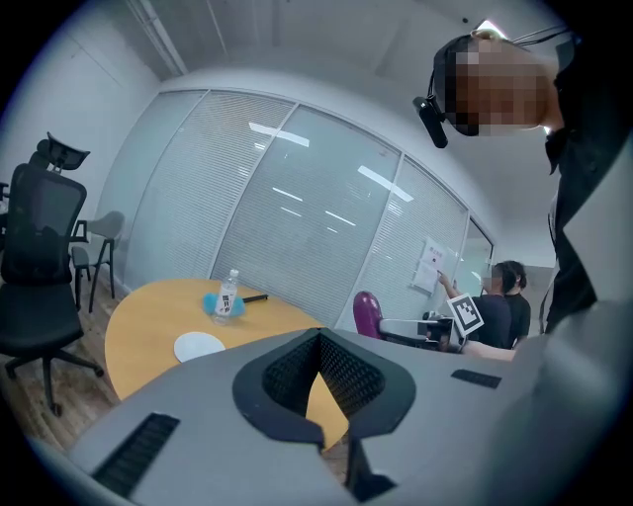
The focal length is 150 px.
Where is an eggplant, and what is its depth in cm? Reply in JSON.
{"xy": [368, 310], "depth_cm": 23.5}
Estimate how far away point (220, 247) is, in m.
1.043
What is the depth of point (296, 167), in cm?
109.0
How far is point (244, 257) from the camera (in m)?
1.071
